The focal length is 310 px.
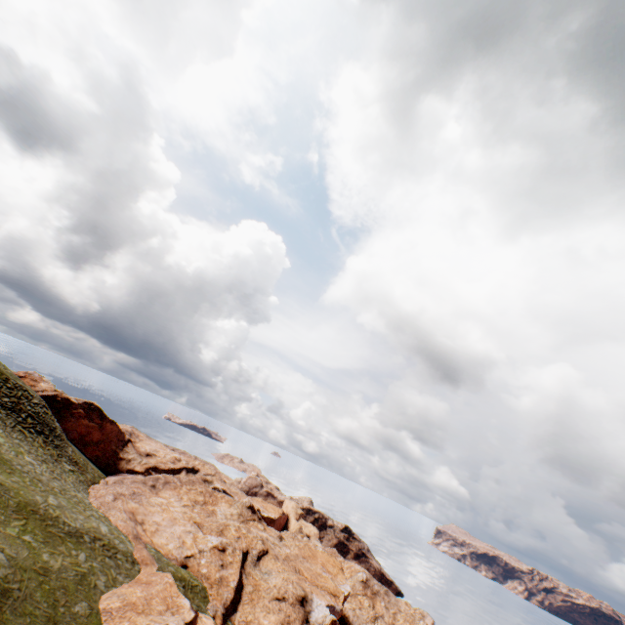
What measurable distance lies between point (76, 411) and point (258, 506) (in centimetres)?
4677

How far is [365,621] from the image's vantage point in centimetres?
5234

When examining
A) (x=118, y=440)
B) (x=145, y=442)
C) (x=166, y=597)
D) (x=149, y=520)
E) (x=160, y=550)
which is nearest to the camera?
(x=166, y=597)

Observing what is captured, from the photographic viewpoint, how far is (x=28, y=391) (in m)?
41.1

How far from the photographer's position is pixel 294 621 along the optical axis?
31406 millimetres

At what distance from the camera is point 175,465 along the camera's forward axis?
71.1 metres

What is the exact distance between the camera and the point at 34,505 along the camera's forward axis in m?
23.2

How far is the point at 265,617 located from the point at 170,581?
13567mm

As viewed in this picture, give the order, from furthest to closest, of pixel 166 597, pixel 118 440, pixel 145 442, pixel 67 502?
pixel 145 442
pixel 118 440
pixel 67 502
pixel 166 597

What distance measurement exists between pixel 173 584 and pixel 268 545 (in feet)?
75.4

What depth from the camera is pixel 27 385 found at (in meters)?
47.1

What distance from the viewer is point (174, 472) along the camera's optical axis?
69375mm

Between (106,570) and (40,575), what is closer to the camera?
(40,575)

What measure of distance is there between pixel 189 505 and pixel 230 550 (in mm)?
16535

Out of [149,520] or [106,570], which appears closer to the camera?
[106,570]

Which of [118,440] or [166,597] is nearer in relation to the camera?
[166,597]

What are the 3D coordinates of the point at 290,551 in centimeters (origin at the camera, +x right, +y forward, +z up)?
(-342, 4862, -3715)

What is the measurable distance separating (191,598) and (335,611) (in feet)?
61.6

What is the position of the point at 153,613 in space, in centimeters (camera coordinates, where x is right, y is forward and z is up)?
(-1021, 2011, -1939)

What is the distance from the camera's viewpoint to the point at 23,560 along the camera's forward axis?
17500 mm

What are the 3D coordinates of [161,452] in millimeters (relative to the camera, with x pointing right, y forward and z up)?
(-37267, 77188, -34614)

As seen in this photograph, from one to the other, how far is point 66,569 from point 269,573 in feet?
88.0

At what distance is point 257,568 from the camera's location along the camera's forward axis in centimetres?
3909
